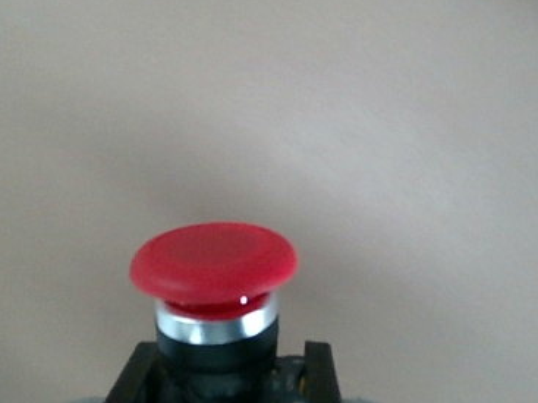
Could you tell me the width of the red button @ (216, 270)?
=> 1.5 in
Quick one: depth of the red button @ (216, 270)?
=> 5.0 in
